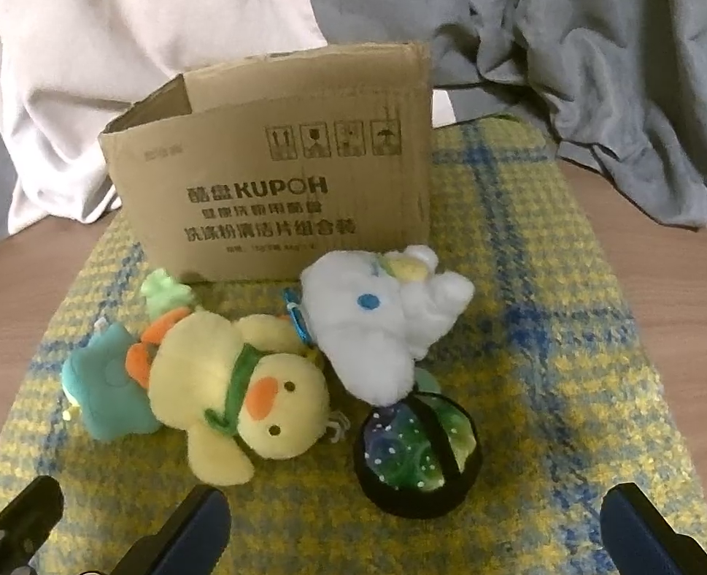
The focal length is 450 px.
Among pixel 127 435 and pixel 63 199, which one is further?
pixel 63 199

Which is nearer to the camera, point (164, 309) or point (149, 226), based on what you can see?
point (164, 309)

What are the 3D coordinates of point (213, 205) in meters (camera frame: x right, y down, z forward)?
(-0.101, -0.060, 0.310)

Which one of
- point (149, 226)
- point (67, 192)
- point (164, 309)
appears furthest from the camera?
point (67, 192)

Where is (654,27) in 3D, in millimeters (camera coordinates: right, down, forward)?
(328, -325, 373)

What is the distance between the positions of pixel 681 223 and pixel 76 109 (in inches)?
27.29

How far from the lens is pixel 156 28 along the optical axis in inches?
17.87

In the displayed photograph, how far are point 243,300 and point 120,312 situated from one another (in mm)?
126

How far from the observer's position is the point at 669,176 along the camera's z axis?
374 millimetres

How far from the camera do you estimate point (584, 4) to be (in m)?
0.37

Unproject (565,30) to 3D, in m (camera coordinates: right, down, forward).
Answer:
(0.212, -0.288, 0.389)

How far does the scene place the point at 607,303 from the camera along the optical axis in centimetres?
29.6

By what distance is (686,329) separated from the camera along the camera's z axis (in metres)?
0.27

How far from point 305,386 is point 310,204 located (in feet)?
0.42

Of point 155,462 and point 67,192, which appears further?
point 67,192

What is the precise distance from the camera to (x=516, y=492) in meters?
0.21

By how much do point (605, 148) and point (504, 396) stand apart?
0.34m

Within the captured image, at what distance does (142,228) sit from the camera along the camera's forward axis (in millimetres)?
334

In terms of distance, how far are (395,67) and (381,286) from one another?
0.727 ft

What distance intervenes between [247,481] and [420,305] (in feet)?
0.46

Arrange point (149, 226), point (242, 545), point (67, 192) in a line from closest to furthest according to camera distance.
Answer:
1. point (242, 545)
2. point (149, 226)
3. point (67, 192)

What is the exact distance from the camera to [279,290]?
1.158ft

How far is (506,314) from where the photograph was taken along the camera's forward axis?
0.985 ft
